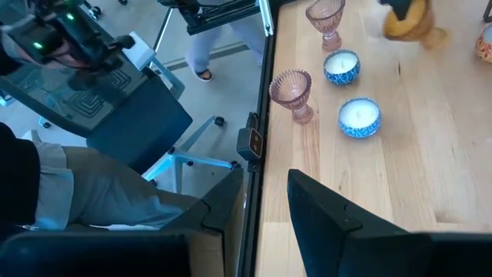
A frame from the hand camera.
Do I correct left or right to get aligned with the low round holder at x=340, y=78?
right

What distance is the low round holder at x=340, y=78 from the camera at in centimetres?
43.6 cm

